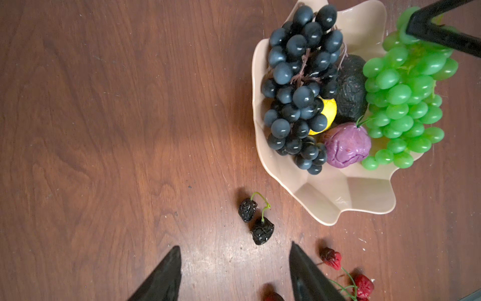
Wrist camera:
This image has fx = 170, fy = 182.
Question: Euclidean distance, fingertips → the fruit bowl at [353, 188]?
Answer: 8.1 inches

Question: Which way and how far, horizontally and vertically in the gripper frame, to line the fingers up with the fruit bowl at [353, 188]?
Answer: right by 6.3 inches, down by 2.0 inches

